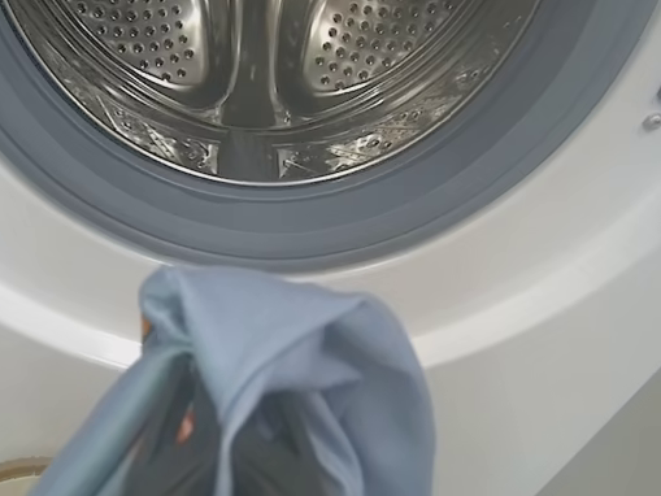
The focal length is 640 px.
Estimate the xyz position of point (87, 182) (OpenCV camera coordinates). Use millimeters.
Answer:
(-120, -32, 305)

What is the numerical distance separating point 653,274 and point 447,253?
0.356 feet

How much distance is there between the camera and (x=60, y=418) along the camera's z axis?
386 mm

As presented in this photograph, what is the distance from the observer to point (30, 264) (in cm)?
32.7

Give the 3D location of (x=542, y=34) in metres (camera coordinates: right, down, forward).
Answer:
(0.096, -0.098, 0.307)

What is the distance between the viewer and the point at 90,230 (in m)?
0.322

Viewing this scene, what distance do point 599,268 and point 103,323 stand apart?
0.275m

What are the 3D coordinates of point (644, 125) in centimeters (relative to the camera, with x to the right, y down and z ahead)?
(14.8, -5.8, 32.4)

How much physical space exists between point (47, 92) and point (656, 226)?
0.316 m

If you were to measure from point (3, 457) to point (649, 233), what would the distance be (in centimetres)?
41.4

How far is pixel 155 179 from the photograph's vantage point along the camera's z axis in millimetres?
343

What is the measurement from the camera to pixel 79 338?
1.164ft

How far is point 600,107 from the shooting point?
31.8 cm

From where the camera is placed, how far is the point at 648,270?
36.3cm

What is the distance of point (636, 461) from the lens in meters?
0.796

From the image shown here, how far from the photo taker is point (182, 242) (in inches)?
13.21

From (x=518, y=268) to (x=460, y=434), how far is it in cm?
13.4
